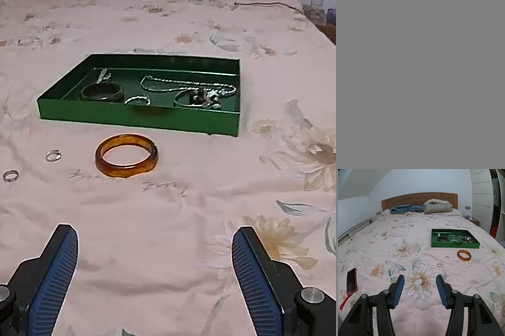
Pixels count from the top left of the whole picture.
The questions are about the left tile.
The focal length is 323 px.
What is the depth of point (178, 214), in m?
0.311
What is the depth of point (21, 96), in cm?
54.9
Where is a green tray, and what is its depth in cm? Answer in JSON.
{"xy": [137, 117], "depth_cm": 44.3}
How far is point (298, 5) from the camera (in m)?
1.227
